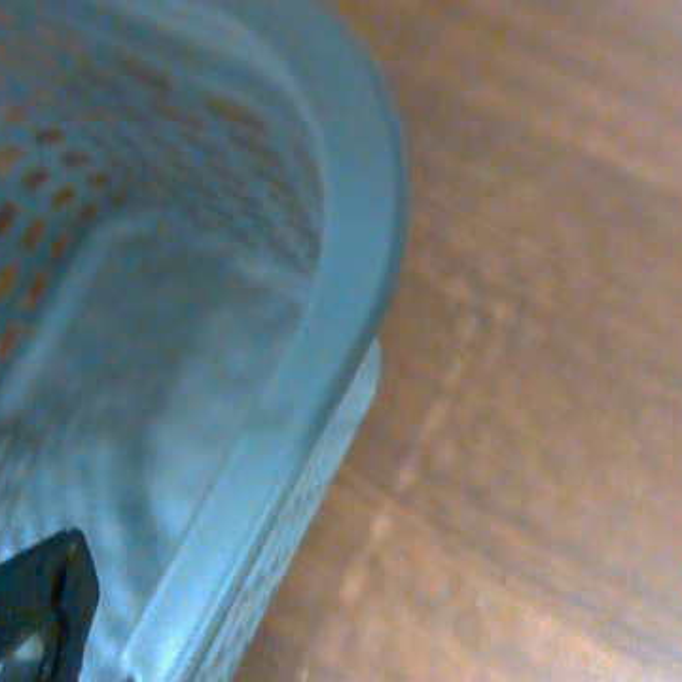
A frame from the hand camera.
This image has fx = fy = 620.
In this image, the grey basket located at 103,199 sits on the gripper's left.
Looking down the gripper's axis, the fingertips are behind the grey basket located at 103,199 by 35.9cm.
